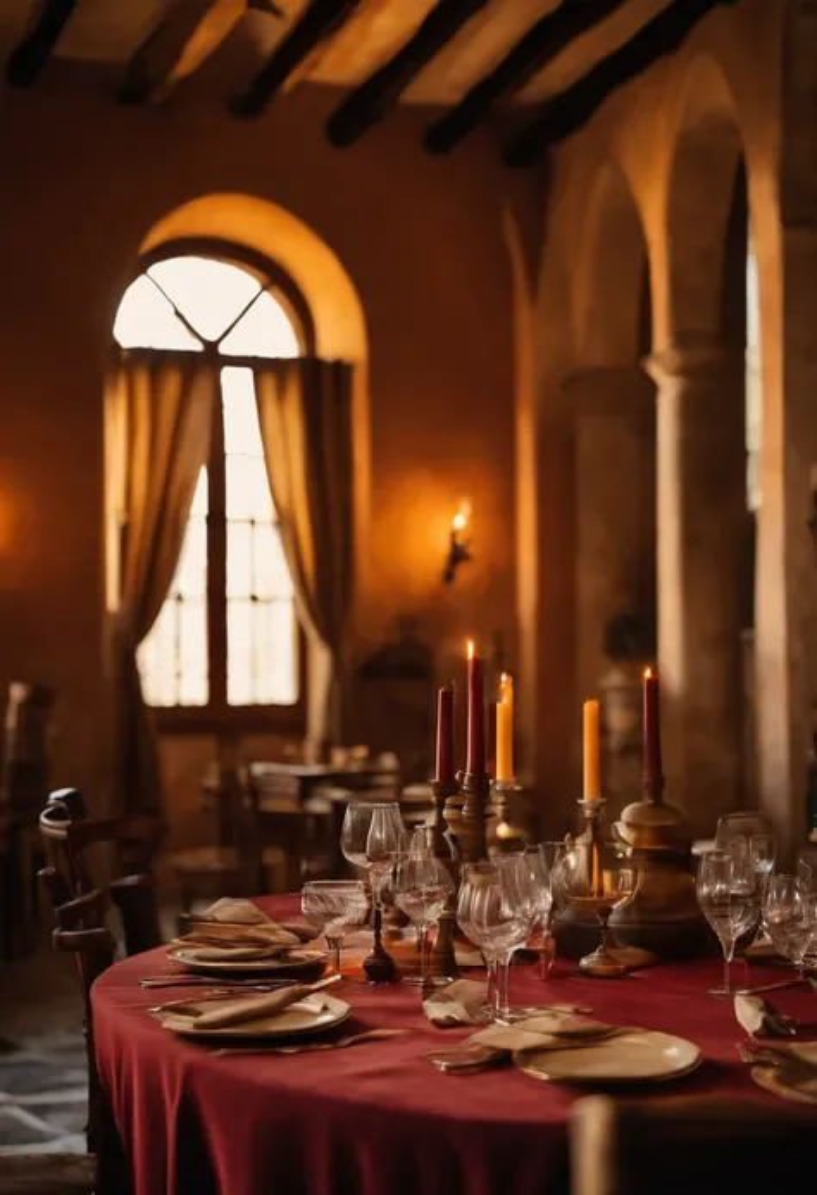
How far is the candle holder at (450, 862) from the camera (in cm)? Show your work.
Opposite edges: (442, 784), (445, 981)
Physical size ≈ 34.1 cm
Size in pixels = √((445 - 442)² + (981 - 784)²) = 197 px
Focal length ≈ 1670 px
Distance = focal length · physical size / size in pixels = 1670 · 34.1 / 197 = 289.1 cm
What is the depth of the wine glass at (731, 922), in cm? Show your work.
Opposite edges: (725, 851), (725, 997)
Physical size ≈ 22.3 cm
Size in pixels = 997 - 851 = 146 px
Distance = focal length · physical size / size in pixels = 1670 · 22.3 / 146 = 255.1 cm
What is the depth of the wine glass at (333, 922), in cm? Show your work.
Opposite edges: (335, 879), (336, 971)
Physical size ≈ 14.2 cm
Size in pixels = √((336 - 335)² + (971 - 879)²) = 92 px
Distance = focal length · physical size / size in pixels = 1670 · 14.2 / 92 = 257.8 cm
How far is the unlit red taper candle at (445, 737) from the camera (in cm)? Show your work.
Opposite edges: (444, 687), (444, 787)
Physical size ≈ 17.6 cm
Size in pixels = 787 - 687 = 100 px
Distance = focal length · physical size / size in pixels = 1670 · 17.6 / 100 = 293.9 cm
